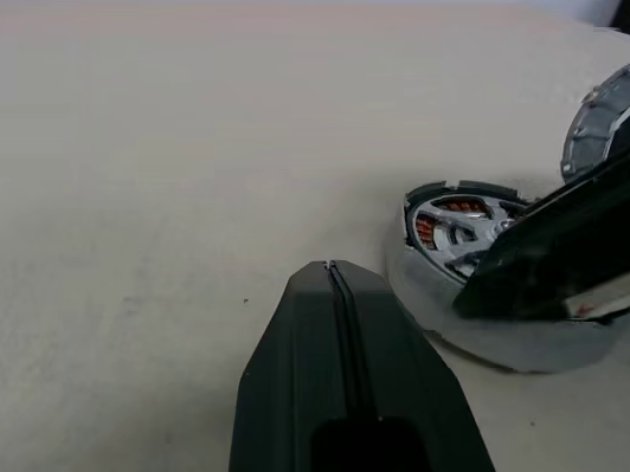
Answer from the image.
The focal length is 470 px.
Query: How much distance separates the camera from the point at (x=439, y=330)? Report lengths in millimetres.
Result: 148 millimetres
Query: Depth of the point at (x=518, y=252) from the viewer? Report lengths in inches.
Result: 5.0 inches
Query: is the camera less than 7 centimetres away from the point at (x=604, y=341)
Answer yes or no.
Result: no
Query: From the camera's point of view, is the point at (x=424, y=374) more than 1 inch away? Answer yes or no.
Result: yes
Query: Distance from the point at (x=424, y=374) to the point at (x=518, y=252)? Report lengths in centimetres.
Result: 7.6 centimetres
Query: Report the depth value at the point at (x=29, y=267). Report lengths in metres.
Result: 0.172 metres
